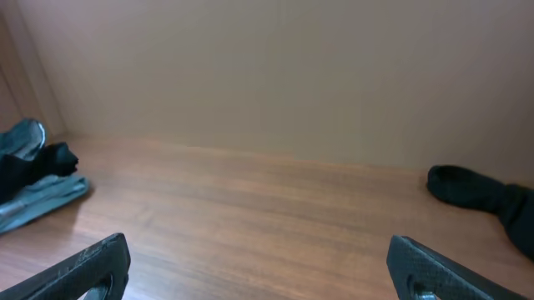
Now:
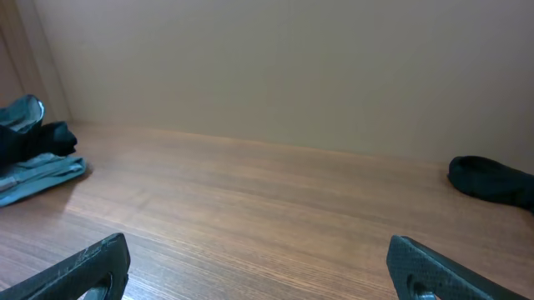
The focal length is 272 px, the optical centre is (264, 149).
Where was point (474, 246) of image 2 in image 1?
[447, 251]
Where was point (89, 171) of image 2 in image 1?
[92, 189]
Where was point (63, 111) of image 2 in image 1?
[58, 124]
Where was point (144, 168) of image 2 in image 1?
[145, 184]
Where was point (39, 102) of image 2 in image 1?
[39, 124]
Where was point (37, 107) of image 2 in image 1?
[37, 130]
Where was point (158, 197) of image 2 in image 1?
[161, 215]
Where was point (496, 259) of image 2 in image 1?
[465, 263]
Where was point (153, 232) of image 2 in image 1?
[160, 250]
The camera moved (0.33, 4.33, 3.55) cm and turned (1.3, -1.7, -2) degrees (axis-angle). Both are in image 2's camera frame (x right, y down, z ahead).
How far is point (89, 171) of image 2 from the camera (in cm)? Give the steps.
Match in image 1: (92, 189)
Lens distortion: small
Without the rotation = (92, 189) rotated by (-1.3, 1.7, 2) degrees = (101, 189)
Shift in y = 189 − 171 = 18 px
Pixels from centre = 189 − 149 = 40 px
Depth = (focal length × move down − pixels from centre × move ahead) / shift = (272 × 4.33 − 40 × 3.55) / 18 = (1177.76 − 142) / 18 = 1035.76 / 18 = 57.5 cm
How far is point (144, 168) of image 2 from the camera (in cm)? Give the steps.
Match in image 1: (145, 184)
Lens distortion: small
Without the rotation = (145, 184) rotated by (-1.3, 1.7, 2) degrees = (153, 186)
Shift in y = 186 − 168 = 18 px
Pixels from centre = 186 − 149 = 37 px
Depth = (focal length × move down − pixels from centre × move ahead) / shift = (272 × 4.33 − 37 × 3.55) / 18 = (1177.76 − 131.35) / 18 = 1046.41 / 18 = 58.1 cm
